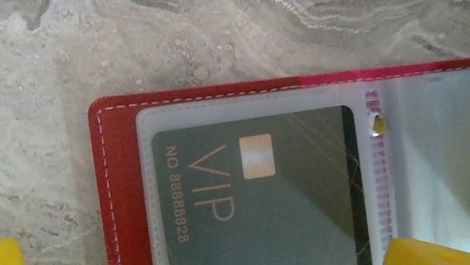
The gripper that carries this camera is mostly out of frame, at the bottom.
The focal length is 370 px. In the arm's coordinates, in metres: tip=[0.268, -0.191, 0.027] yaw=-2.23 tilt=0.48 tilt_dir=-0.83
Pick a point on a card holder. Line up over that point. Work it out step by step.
Card holder: at (274, 261)
Going straight down, the gripper lands at: (201, 257)
Error right in the image ≈ 0.019 m
Error up in the image ≈ -0.002 m
Image right, in the arm's axes = (cos(yaw), sin(yaw)) = (cos(-2.23), sin(-2.23)) = (-0.612, -0.790)
Image up, in the arm's axes = (-sin(yaw), cos(yaw)) = (0.790, -0.612)
Move = error right × image right + error up × image up = 0.019 × (-0.612, -0.790) + (-0.002) × (0.790, -0.612) = (-0.013, -0.014) m
New position = tip + move = (0.268, -0.191) + (-0.013, -0.014) = (0.255, -0.205) m
Length of the move = √((-0.013)² + (-0.014)²) = 0.019 m
Lined up before the move (within 0.02 m)? 0.019 < 0.02, so yes
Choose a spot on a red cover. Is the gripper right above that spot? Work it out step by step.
Red cover: at (113, 114)
Going straight down, the gripper lands at: (201, 257)
Error right in the image ≈ -0.023 m
Error up in the image ≈ 0.036 m
Image right, in the arm's axes = (cos(yaw), sin(yaw)) = (cos(-2.23), sin(-2.23)) = (-0.612, -0.790)
Image up, in the arm's axes = (-sin(yaw), cos(yaw)) = (0.790, -0.612)
Move = error right × image right + error up × image up = -0.023 × (-0.612, -0.790) + 0.036 × (0.790, -0.612) = (0.043, -0.004) m
New position = tip + move = (0.268, -0.191) + (0.043, -0.004) = (0.311, -0.195) m
Length of the move = √(0.043² + (-0.004)²) = 0.043 m
Lined up (within 0.02 m)? 0.043 ≥ 0.02, so no
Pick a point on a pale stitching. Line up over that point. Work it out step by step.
Pale stitching: at (398, 75)
Going straight down, the gripper lands at: (201, 257)
Error right in the image ≈ 0.058 m
Error up in the image ≈ 0.049 m
Image right, in the arm's axes = (cos(yaw), sin(yaw)) = (cos(-2.23), sin(-2.23)) = (-0.612, -0.790)
Image up, in the arm's axes = (-sin(yaw), cos(yaw)) = (0.790, -0.612)
Move = error right × image right + error up × image up = 0.058 × (-0.612, -0.790) + 0.049 × (0.790, -0.612) = (0.003, -0.076) m
New position = tip + move = (0.268, -0.191) + (0.003, -0.076) = (0.271, -0.267) m
Length of the move = √(0.003² + (-0.076)²) = 0.076 m
Lined up before the move (within 0.02 m)? 0.076 ≥ 0.02, so no
